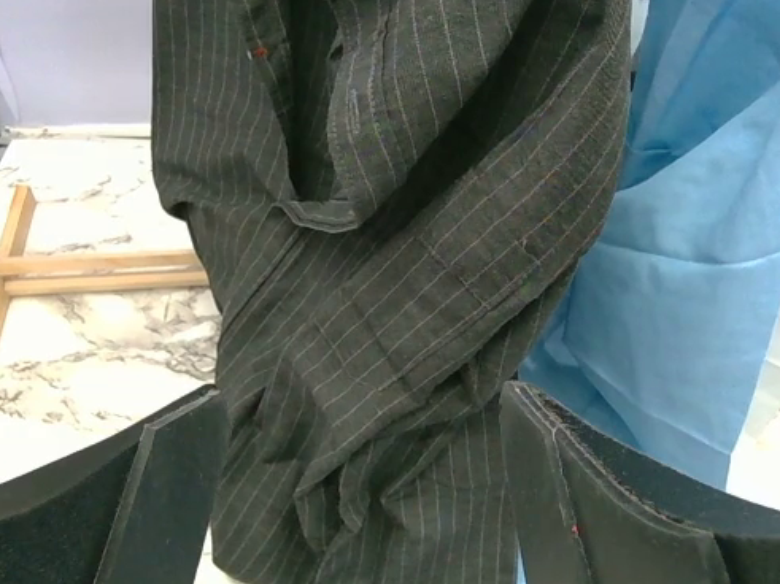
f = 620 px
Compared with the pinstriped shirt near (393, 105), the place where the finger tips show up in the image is lower.
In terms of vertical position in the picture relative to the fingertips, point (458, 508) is further down.
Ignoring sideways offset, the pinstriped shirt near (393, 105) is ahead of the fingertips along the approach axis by 0.139 metres.
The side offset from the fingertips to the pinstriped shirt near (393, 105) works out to 0.008 metres right.
